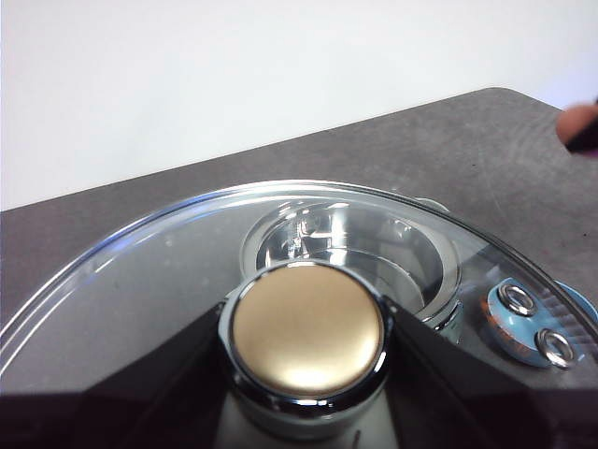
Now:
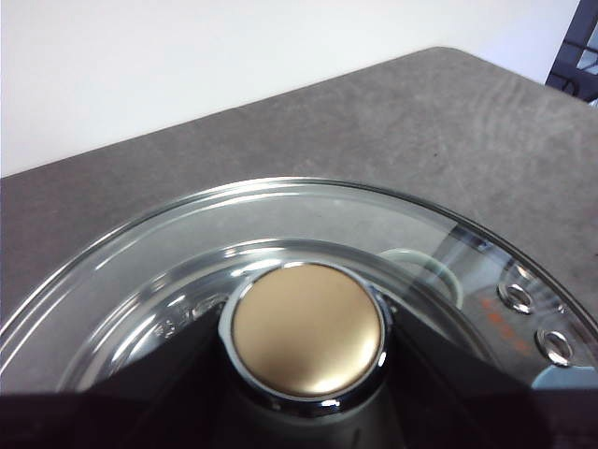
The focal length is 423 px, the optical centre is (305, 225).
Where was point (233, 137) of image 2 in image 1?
[323, 149]
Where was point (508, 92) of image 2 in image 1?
[546, 122]
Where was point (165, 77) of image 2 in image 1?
[282, 106]
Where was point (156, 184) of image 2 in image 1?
[271, 175]
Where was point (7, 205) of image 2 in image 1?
[180, 182]
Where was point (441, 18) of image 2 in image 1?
[496, 65]
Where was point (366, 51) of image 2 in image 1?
[430, 91]
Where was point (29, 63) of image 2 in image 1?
[204, 95]
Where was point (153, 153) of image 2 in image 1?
[269, 157]
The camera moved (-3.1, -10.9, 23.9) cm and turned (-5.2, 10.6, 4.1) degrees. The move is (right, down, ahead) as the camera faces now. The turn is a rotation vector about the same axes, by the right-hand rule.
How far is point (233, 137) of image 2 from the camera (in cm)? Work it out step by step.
Same point in image 1: (323, 149)
Lens distortion: small
With the camera's turn undone = (323, 149) rotated by (5.2, -10.6, -4.1) degrees = (237, 109)
Shift in y = 109 - 137 = -28 px
Pixels from centre = 109 - 225 = -116 px
Depth = (focal length * move down - pixels from centre * move ahead) / shift = (423 * (-10.9) - (-116) * 23.9) / (-28) = (-4610.7 - (-2772.4)) / (-28) = -1838.3 / (-28) = 65.7 cm
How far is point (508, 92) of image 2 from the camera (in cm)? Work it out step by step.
Same point in image 1: (546, 122)
Lens distortion: small
With the camera's turn undone = (546, 122) rotated by (5.2, -10.6, -4.1) degrees = (448, 77)
Shift in x = 448 - 508 = -60 px
Pixels from centre = 448 - 305 = 143 px
Depth = (focal length * move right - pixels from centre * move ahead) / shift = (423 * (-3.1) - 143 * 23.9) / (-60) = (-1311.3 - 3417.7) / (-60) = -4729 / (-60) = 78.8 cm
